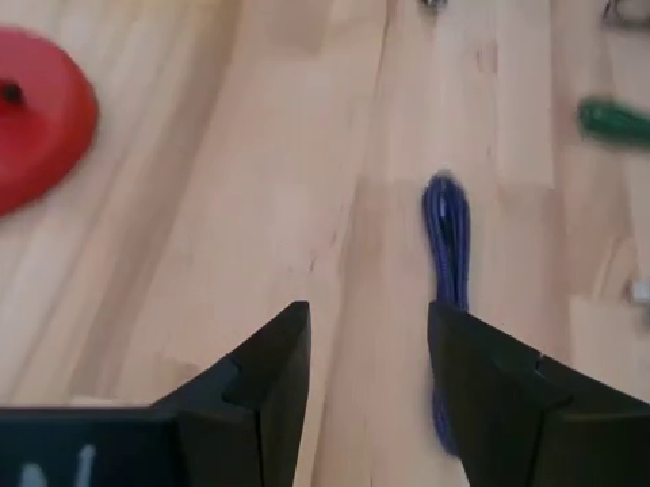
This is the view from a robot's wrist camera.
Comparing the surface at column 3, row 176 and the surface at column 275, row 334, the smaller distance from the camera belongs to the surface at column 275, row 334.
From the viewpoint of this photo, the surface at column 247, row 134 is twelve inches away.
The surface at column 29, row 227 is at a depth of eleven inches.
Measured from the camera, the surface at column 75, row 107 is eleven inches away.
The depth of the surface at column 520, row 277 is eleven inches.
